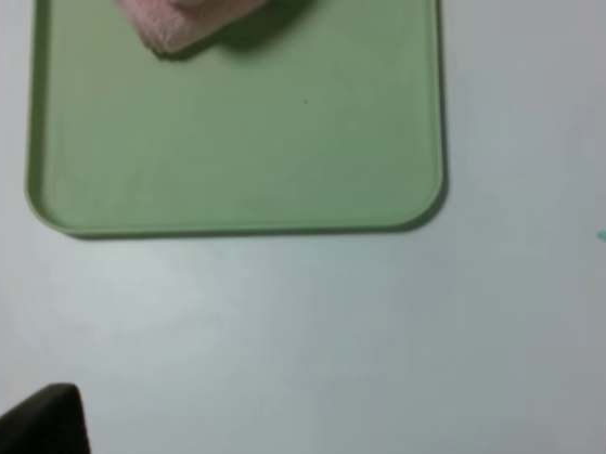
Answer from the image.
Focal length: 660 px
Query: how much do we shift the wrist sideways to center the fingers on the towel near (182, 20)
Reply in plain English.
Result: Seen from the wrist camera, the towel near (182, 20) is offset from the fingertips by 8.9cm left.
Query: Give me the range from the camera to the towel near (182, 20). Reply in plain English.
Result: The camera sees the towel near (182, 20) at a depth of 41.4cm.
